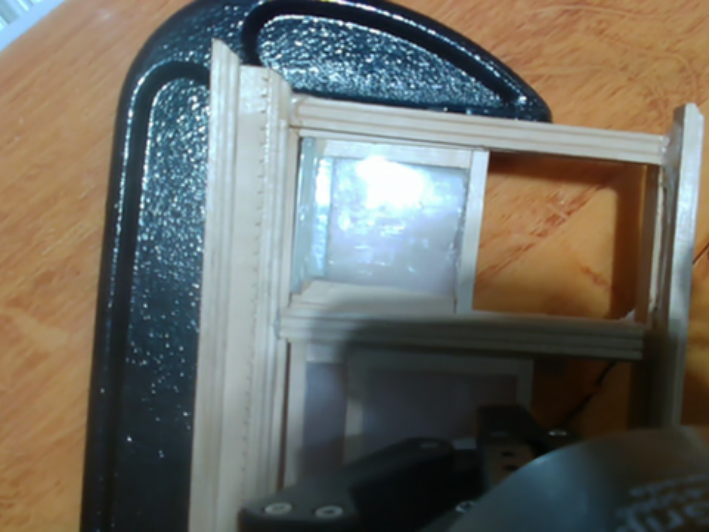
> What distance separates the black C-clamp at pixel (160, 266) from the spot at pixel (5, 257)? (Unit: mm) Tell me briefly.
roughly 53 millimeters
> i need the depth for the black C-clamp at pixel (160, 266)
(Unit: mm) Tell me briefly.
Roughly 216 millimeters from the viewpoint.
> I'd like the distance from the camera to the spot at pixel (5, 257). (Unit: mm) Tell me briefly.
Maybe 225 millimeters.
